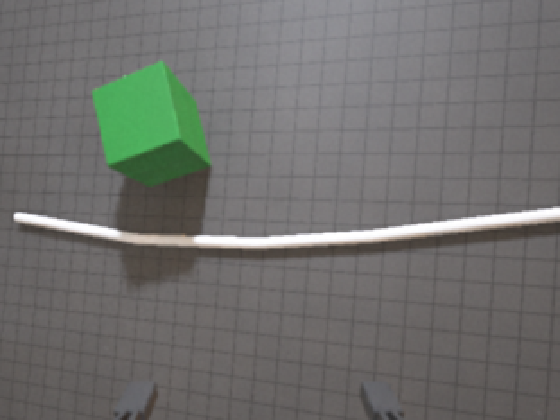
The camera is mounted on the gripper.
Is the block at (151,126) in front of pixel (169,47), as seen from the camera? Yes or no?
yes
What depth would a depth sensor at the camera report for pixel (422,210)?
approx. 14.6 cm
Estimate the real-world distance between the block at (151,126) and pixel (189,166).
approx. 2.6 cm
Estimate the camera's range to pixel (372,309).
approx. 14.1 cm
